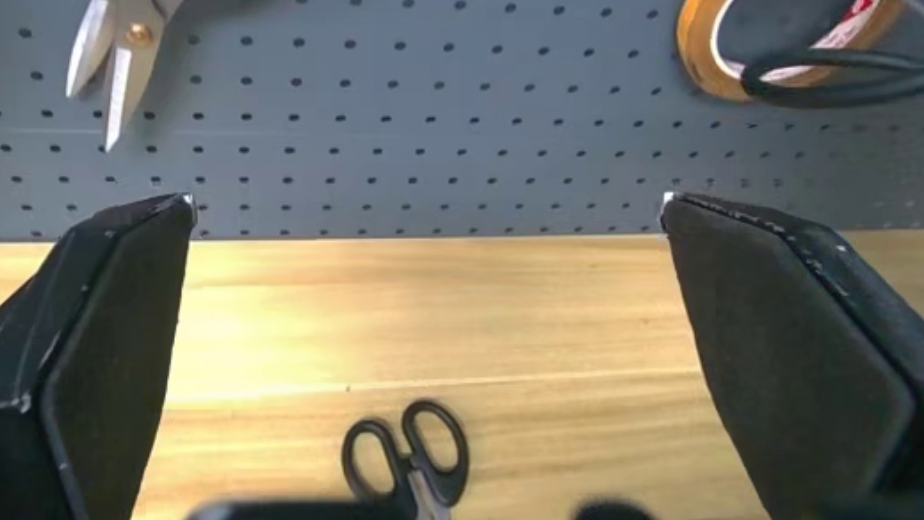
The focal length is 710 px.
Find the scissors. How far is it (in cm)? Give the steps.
Location: (428, 490)
Edge pixels: (358, 422), (462, 494)
Apparent size = sqrt((462 - 358)^2 + (494 - 422)^2) = 126 px
Real size: about 6.2 cm
Depth = focal length * real size / apparent size = 710 * 6.2 / 126 = 34.9 cm
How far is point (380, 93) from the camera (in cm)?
35.2
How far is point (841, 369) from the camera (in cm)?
6.8
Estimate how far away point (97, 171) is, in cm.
37.4
